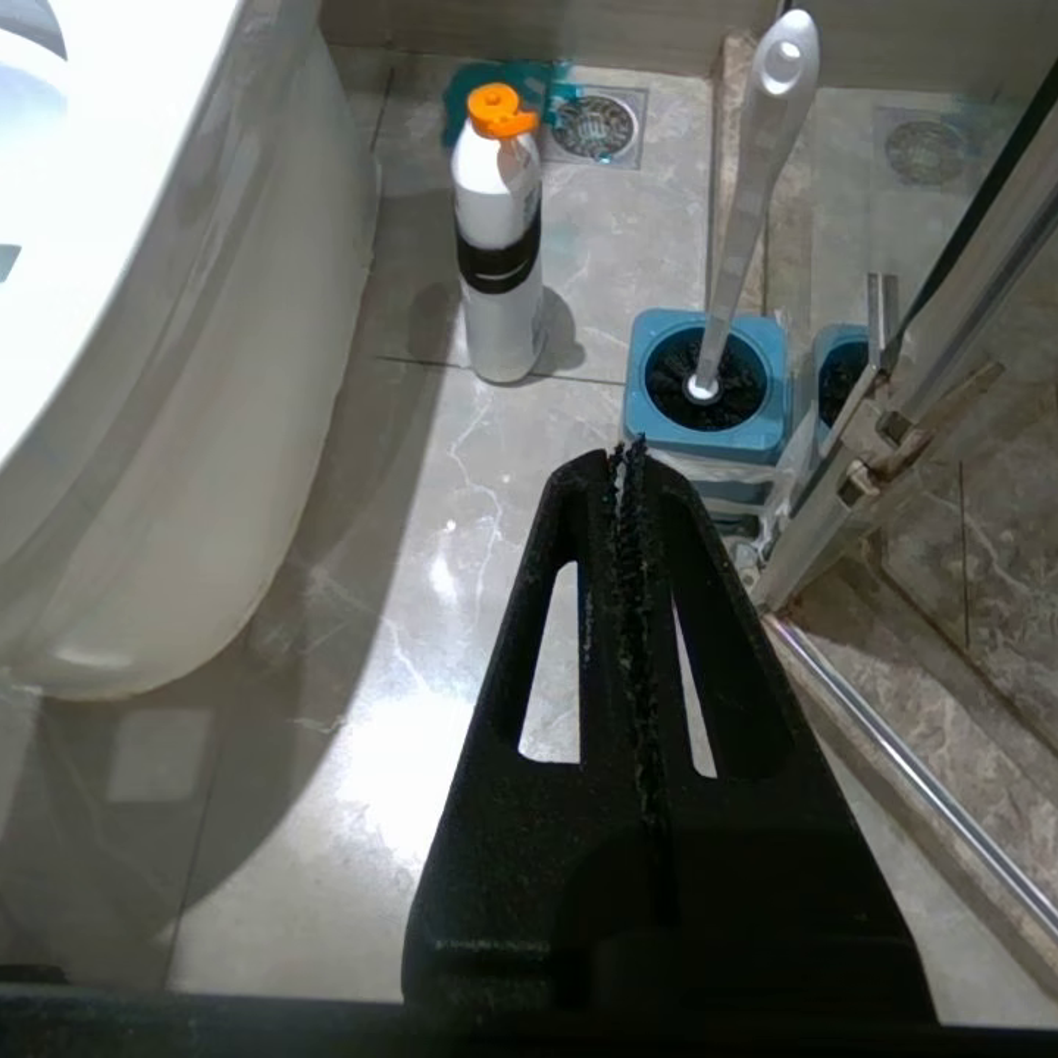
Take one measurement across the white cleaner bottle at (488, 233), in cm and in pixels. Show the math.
Actual span: about 5.8 cm
Edges: (457, 234), (539, 232)
Span in pixels = sqrt((539 - 457)^2 + (234 - 232)^2) = 82 px
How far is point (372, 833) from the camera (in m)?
0.667
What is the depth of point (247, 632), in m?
0.724
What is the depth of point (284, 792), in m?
0.679
